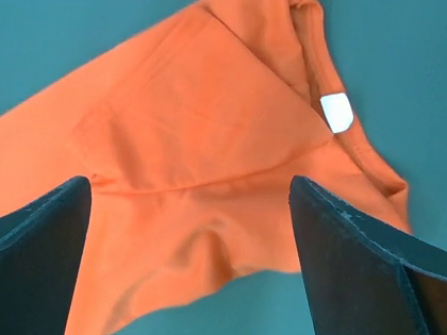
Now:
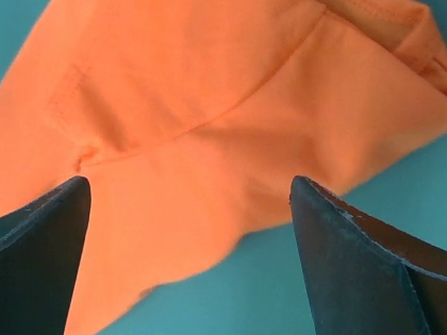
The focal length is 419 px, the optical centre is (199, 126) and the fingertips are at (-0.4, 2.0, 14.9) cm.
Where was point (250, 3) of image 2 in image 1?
[283, 110]
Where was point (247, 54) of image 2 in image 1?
[267, 144]
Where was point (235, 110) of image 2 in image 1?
[244, 181]
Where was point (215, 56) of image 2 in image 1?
[240, 137]
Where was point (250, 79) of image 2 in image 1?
[264, 162]
